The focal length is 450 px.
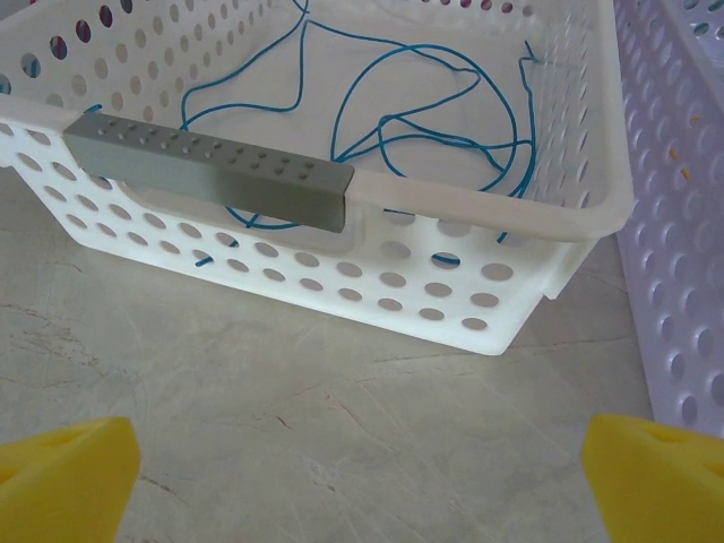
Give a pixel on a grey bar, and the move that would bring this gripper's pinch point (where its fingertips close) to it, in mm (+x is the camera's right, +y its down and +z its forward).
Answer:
(204, 175), offset (-40, -60, 22)

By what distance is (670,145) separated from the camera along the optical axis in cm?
16.3

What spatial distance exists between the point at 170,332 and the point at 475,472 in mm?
123

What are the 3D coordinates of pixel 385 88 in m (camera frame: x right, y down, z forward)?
(0.018, -0.115, 0.277)

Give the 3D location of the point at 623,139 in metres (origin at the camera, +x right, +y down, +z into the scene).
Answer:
(0.072, -0.036, 0.118)

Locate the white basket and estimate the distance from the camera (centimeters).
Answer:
[373,283], 14.4 centimeters

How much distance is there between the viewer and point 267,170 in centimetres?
10.8

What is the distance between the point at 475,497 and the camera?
13.8 cm

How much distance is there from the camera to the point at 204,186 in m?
0.118

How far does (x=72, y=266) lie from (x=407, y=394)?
0.506ft

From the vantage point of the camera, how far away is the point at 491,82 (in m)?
0.281

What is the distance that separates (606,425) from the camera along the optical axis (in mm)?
86

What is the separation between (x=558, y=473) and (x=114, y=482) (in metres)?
0.128

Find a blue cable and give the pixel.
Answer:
(436,138)

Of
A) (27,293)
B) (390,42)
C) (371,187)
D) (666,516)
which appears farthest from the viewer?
(390,42)

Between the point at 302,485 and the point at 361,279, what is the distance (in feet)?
0.222

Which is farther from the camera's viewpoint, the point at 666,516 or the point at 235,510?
the point at 235,510

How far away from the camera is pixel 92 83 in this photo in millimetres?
191

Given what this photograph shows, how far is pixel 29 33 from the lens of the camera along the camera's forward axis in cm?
16.1

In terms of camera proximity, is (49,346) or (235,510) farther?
(49,346)
